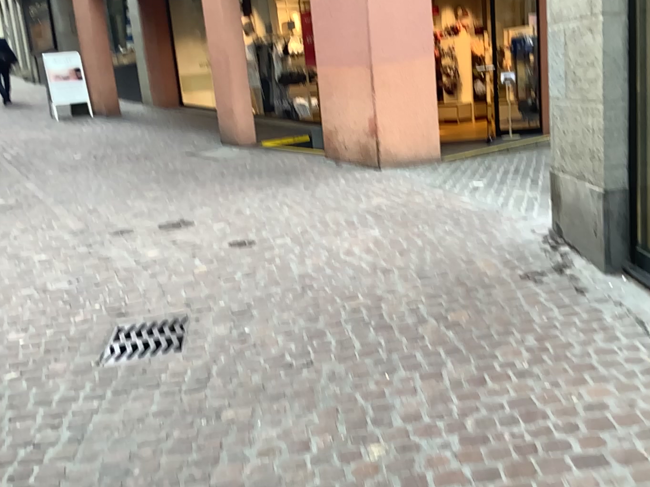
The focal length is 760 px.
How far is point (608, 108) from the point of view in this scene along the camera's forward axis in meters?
3.88

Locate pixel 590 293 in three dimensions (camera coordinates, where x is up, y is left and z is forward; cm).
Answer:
(-26, -136, 384)

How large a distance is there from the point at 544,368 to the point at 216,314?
1798 mm

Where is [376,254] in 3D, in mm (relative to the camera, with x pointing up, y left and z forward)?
(-68, -331, 4831)

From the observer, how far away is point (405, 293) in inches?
161

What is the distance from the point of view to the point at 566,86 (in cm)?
441

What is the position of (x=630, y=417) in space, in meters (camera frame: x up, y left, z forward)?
(-0.61, -1.06, 2.59)

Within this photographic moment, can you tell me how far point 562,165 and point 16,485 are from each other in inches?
134

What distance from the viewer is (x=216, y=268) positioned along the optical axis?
16.0 feet

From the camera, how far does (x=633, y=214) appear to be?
13.2 feet

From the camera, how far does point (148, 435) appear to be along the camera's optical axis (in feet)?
9.36

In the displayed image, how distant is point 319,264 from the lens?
473cm

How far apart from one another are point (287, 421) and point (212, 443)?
29 cm

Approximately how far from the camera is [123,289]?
465cm

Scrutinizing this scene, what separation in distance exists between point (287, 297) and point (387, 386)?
1.30 meters

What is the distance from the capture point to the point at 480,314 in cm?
370
